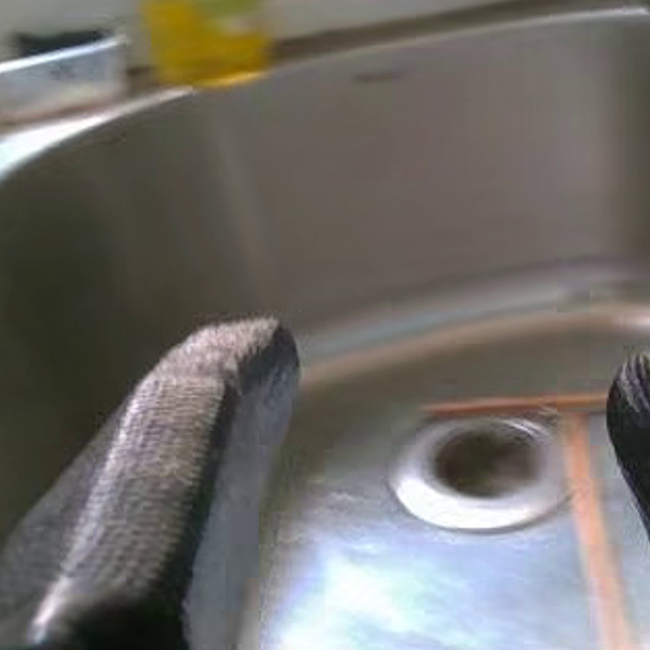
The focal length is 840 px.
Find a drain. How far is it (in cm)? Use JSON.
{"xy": [485, 475], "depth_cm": 45.2}
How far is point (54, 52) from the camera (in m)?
0.488
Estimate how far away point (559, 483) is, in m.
0.437
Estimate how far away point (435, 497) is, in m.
0.443
